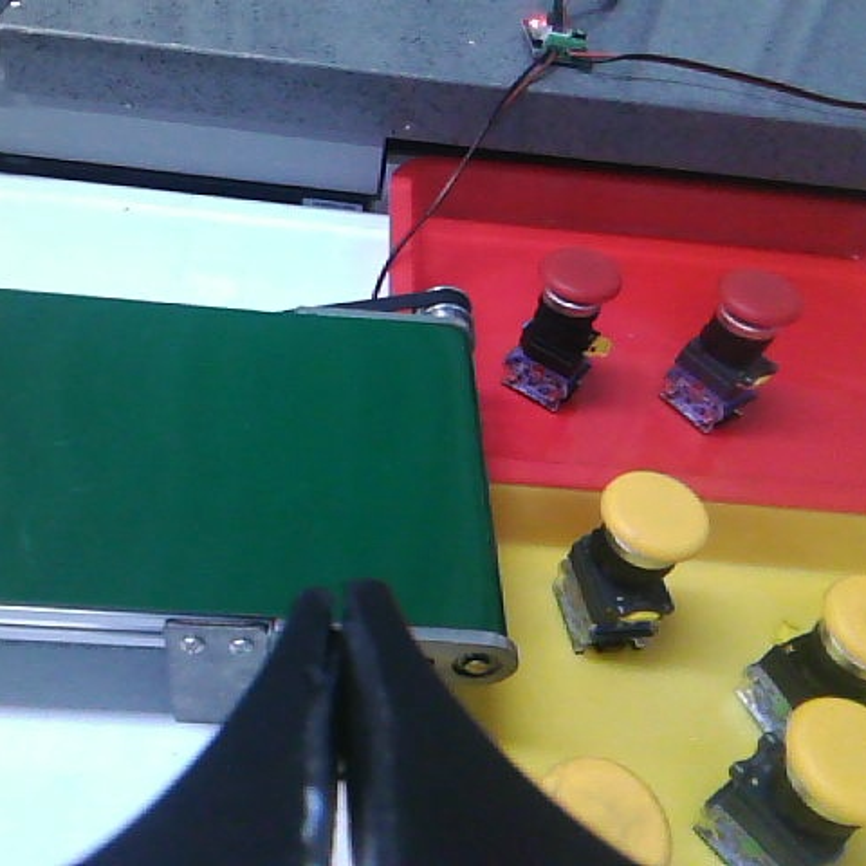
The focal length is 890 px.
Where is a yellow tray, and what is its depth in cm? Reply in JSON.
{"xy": [657, 711], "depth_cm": 34.5}
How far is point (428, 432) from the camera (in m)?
0.344
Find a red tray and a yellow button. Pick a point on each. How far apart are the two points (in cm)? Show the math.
Red tray: at (825, 441), depth ≈ 45.2 cm
Yellow button: at (854, 771), depth ≈ 25.7 cm
Gap across the image ≈ 13.2 cm
Depth gap = 45.2 - 25.7 = 19.5 cm
Distance = √(gap across the image² + depth gap²) = √(13.2² + 19.5²) = 23.5 cm
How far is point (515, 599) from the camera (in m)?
0.374
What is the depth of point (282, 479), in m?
0.322
